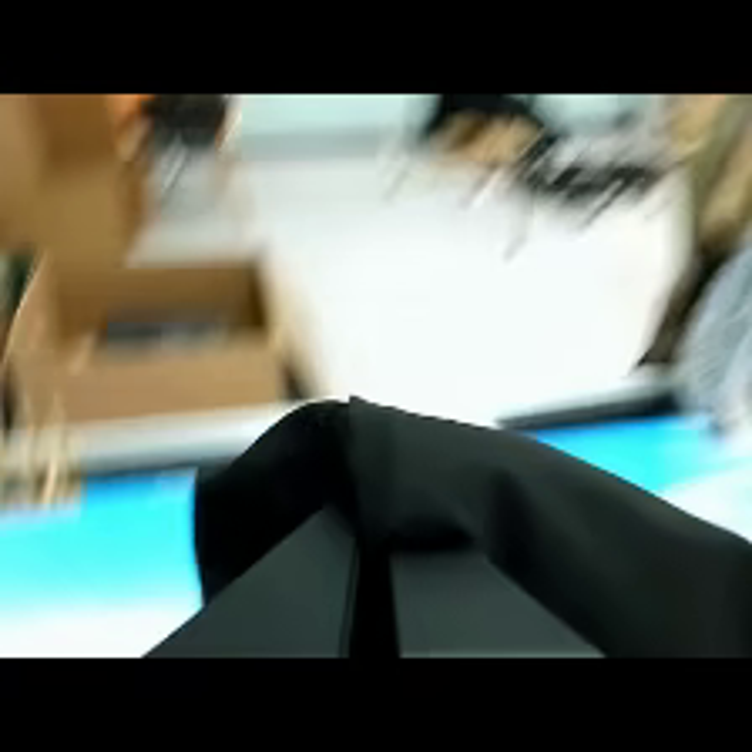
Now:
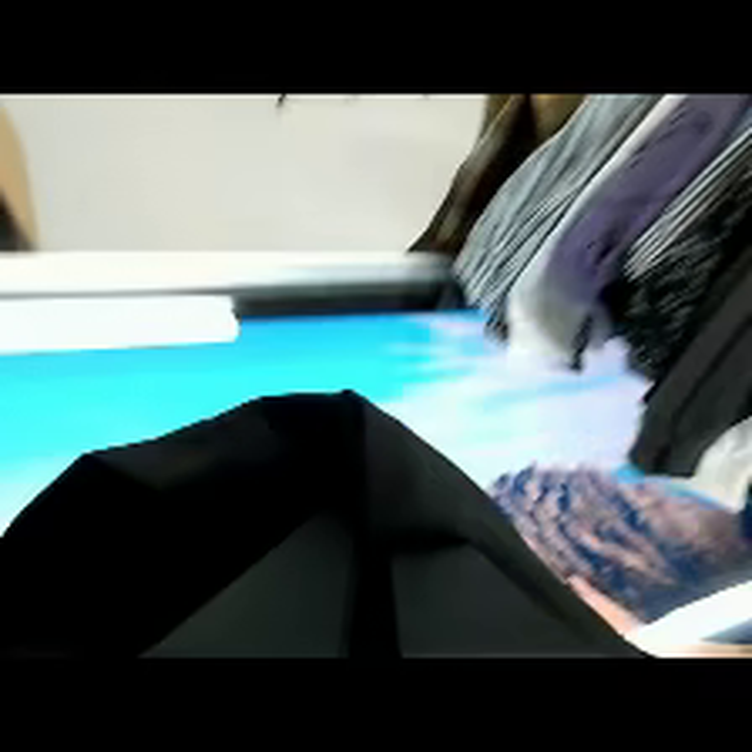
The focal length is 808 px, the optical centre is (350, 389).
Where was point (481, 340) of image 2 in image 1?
[696, 446]
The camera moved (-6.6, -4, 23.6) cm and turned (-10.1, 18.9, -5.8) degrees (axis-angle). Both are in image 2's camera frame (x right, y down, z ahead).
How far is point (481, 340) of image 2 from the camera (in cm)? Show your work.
In image 1: (696, 446)
Lens distortion: small
Corrected for the turn = (696, 446) rotated by (10.1, -18.9, 5.8) degrees = (411, 322)
Parallax in x = 411 - 481 = -70 px
Pixels from centre = 411 - 350 = 61 px
Depth = (focal length × move right - pixels from centre × move ahead) / parallax = (808 × (-6.6) - 61 × 23.6) / (-70) = (-5332.8 - 1439.6) / (-70) = -6772.4 / (-70) = 96.7 cm
